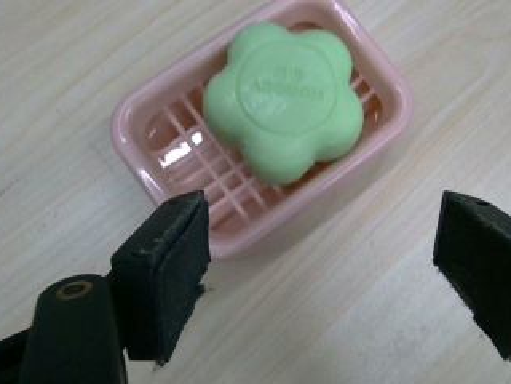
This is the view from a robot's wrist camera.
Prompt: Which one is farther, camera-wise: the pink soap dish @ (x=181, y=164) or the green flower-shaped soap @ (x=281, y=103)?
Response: pink soap dish

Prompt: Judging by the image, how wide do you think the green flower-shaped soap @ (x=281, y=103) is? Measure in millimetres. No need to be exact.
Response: 65

